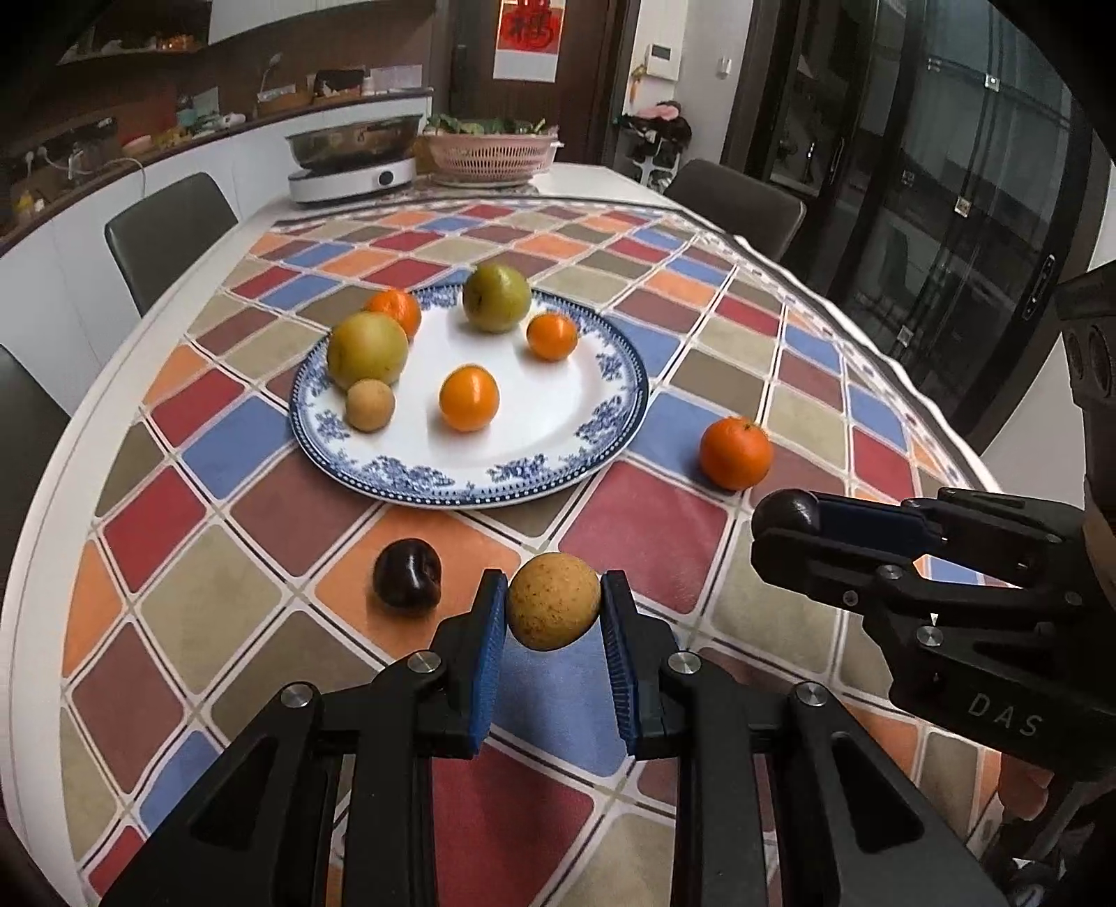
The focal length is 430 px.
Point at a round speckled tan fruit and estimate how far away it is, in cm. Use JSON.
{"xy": [553, 609], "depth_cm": 10.6}
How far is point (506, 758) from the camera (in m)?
0.126
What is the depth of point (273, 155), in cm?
111.7
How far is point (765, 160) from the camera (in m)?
1.366
